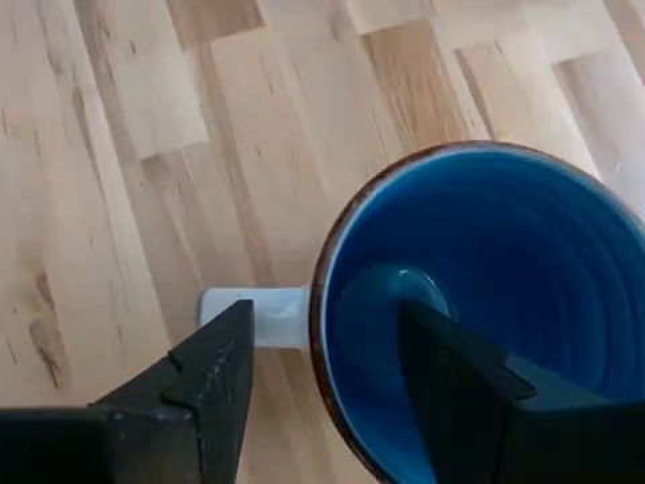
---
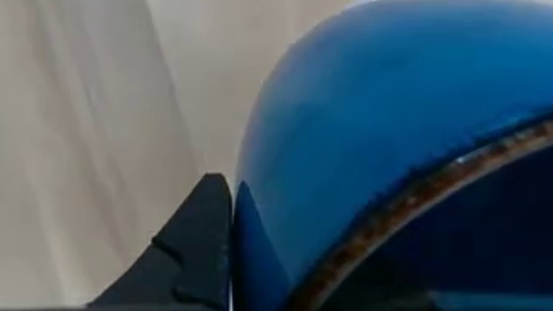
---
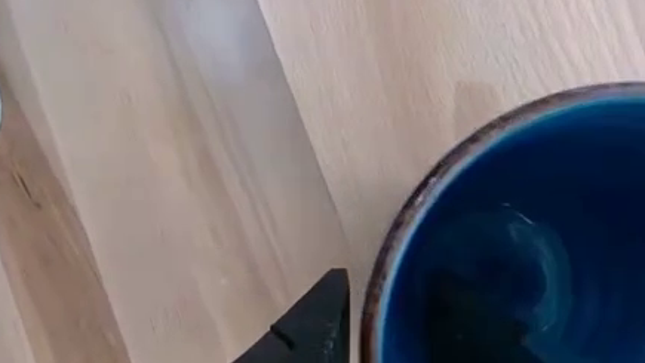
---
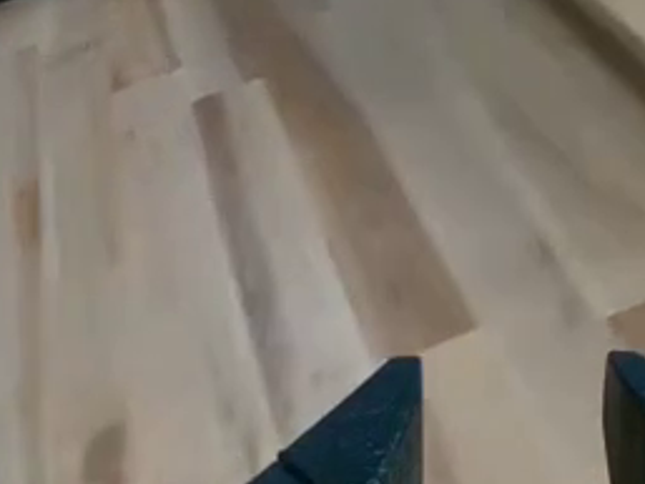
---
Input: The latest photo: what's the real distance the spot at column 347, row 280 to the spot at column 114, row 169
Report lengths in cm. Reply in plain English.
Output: Straight-line distance, the spot at column 347, row 280 to the spot at column 114, row 169: 16.9 cm.
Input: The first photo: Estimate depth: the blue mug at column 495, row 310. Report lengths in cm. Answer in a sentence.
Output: The blue mug at column 495, row 310 lies at roughly 16.5 cm from the camera.
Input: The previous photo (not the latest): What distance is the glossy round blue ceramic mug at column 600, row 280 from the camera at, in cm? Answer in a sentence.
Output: The z-distance from the camera to the glossy round blue ceramic mug at column 600, row 280 is 14.1 cm.
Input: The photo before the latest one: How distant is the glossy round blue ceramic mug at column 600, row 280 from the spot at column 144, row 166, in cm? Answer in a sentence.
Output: The 3D distance between the spot at column 144, row 166 and the glossy round blue ceramic mug at column 600, row 280 comes to 19.4 cm.
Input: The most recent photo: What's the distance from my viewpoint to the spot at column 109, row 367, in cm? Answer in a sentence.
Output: The z-distance from the camera to the spot at column 109, row 367 is 35.9 cm.
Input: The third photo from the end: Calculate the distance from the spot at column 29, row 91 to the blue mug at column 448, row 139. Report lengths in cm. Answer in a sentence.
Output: The direct distance between the spot at column 29, row 91 and the blue mug at column 448, row 139 works out to 20.2 cm.
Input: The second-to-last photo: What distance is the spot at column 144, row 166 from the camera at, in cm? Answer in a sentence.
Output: Along the camera's viewing axis, the spot at column 144, row 166 is 23.0 cm out.
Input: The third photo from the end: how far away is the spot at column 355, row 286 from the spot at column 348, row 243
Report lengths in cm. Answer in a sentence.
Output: The spot at column 348, row 243 and the spot at column 355, row 286 are 0.6 cm apart.
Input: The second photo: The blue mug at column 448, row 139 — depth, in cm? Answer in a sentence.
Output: The blue mug at column 448, row 139 appears at a camera distance of 6.5 cm.
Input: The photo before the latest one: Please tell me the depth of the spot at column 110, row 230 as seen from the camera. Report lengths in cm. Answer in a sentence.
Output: The spot at column 110, row 230 appears at a camera distance of 22.9 cm.
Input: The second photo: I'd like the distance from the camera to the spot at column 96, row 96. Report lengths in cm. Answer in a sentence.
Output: Relative to the camera, the spot at column 96, row 96 sits at a depth of 22.5 cm.
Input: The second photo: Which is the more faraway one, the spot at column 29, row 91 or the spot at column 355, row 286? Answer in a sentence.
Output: Comparing how far the spot at column 29, row 91 and the spot at column 355, row 286 are from the camera, the farther is the spot at column 29, row 91.
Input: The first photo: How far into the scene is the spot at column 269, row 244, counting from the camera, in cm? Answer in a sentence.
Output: Looking through the camera, the spot at column 269, row 244 is about 20.0 cm away.
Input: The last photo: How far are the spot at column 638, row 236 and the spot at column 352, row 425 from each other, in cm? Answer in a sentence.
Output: The distance from the spot at column 638, row 236 to the spot at column 352, row 425 is 27.8 cm.
